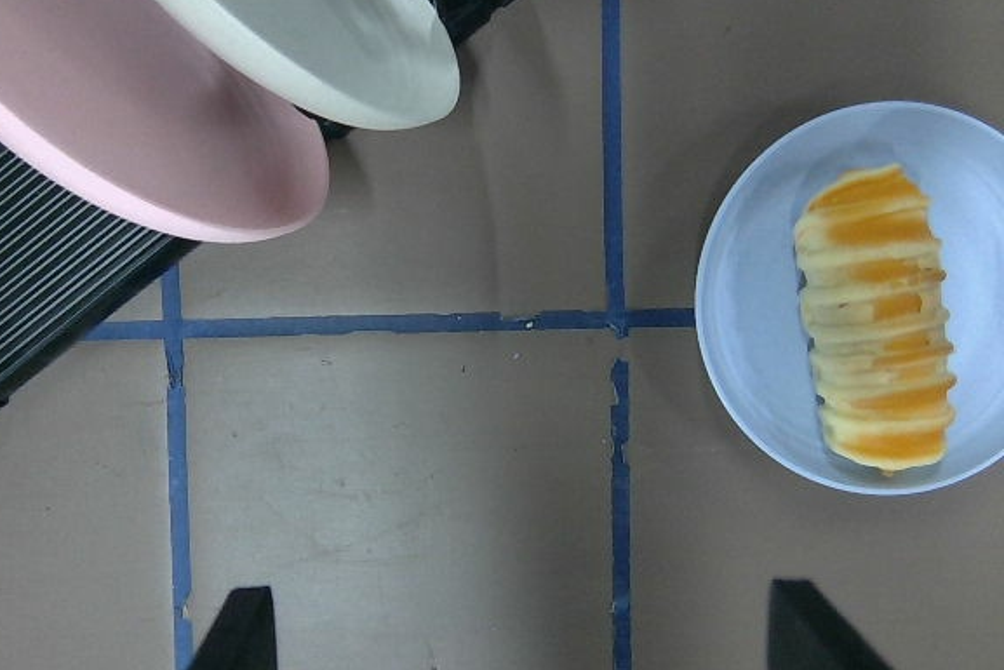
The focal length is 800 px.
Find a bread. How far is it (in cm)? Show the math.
Pixel: (877, 321)
Edge pixels: (861, 169), (890, 474)
Apparent span = √((890 − 861)² + (474 − 169)²) = 306 px
Physical span ≈ 15.3 cm
Distance = focal length × physical span / apparent span = 800 × 15.3 / 306 = 40.0 cm
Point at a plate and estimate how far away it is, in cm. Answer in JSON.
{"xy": [745, 294], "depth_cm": 42.8}
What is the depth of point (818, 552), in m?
0.443
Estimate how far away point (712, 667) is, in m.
0.445
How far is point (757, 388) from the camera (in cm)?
42.7
